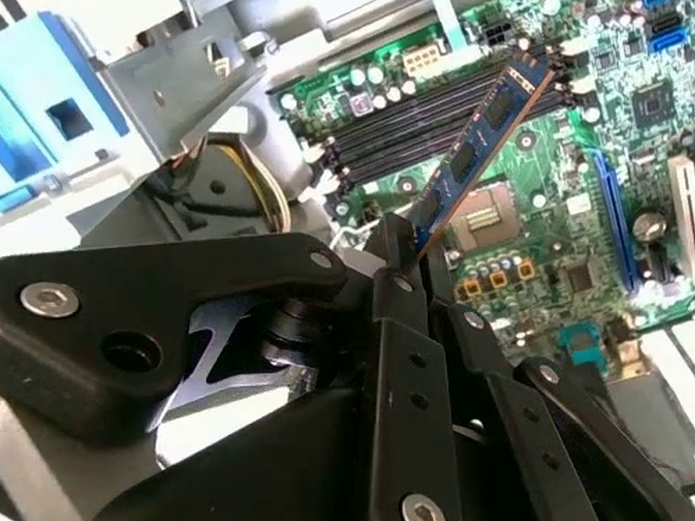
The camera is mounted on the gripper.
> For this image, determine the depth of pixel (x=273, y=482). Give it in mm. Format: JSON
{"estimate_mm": 66}
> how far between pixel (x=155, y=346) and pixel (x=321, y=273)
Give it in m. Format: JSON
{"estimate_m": 0.039}
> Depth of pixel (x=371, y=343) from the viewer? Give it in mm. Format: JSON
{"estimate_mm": 94}
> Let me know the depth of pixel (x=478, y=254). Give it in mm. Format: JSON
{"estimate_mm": 356}
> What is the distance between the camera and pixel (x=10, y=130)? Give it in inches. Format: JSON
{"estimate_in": 7.2}
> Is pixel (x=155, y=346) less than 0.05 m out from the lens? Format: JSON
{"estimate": false}
